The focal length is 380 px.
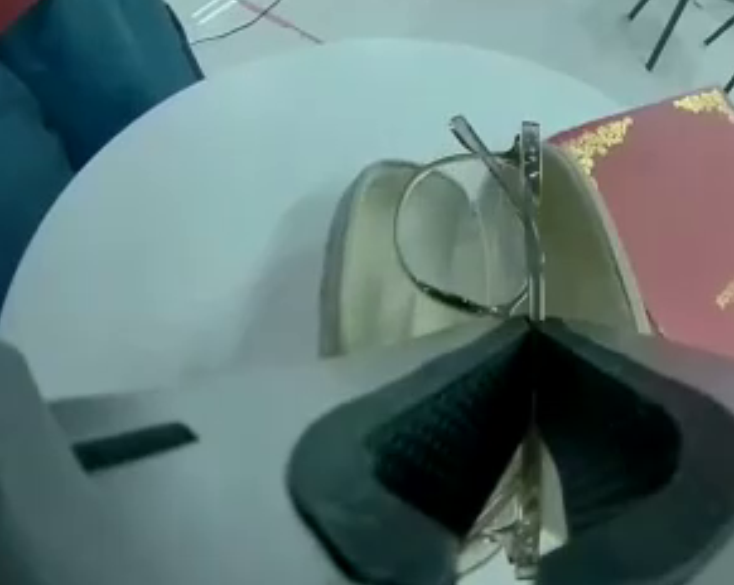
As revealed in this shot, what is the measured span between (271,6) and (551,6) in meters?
1.072

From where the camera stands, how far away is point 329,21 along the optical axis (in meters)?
1.081

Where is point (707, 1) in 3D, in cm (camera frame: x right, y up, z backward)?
(176.9, 149.9, -105.4)

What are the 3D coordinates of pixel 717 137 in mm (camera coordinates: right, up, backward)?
(204, 78, -148)

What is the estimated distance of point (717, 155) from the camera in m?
0.146

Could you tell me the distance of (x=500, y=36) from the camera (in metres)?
1.046

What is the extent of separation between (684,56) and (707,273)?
5.634ft

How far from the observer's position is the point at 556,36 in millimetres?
1040

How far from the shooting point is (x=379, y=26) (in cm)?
107.2

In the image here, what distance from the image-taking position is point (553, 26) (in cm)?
105.0

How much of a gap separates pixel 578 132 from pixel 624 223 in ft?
0.173

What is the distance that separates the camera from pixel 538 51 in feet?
3.387

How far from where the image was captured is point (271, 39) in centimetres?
107.2

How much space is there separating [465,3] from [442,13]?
0.394 feet
